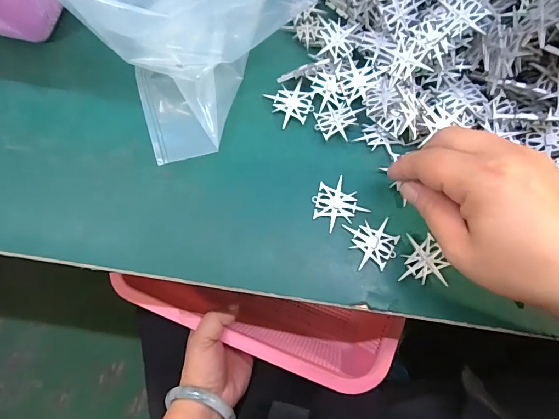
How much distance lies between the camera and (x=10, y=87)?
293 mm

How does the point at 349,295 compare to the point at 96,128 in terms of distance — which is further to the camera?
the point at 96,128

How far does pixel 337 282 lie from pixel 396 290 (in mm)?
41

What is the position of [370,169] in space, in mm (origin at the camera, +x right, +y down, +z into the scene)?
(69, -31, 268)

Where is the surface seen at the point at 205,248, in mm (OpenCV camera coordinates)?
(-52, 28, 255)

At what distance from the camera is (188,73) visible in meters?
0.271

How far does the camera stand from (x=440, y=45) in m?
0.256

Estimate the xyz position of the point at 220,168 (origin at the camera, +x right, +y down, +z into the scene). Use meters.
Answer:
(-0.044, -0.031, 0.266)

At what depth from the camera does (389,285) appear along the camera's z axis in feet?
0.803

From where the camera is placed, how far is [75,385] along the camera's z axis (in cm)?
89.1

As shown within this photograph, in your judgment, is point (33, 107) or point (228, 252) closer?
point (228, 252)

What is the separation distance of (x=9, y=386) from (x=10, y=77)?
934 millimetres

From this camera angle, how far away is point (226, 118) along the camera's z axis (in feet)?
0.908

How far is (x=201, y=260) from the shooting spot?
0.254 meters

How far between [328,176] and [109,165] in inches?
6.47

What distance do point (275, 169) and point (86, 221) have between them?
0.461 ft

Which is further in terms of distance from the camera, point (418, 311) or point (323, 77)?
point (323, 77)

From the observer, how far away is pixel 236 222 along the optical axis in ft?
0.849

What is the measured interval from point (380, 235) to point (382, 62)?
13.6 centimetres

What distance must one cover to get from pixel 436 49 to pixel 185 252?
0.234m

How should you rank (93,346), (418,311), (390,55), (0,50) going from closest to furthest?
(418,311) → (390,55) → (0,50) → (93,346)

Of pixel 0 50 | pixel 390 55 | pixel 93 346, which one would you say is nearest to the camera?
pixel 390 55

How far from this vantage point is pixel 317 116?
0.914 feet
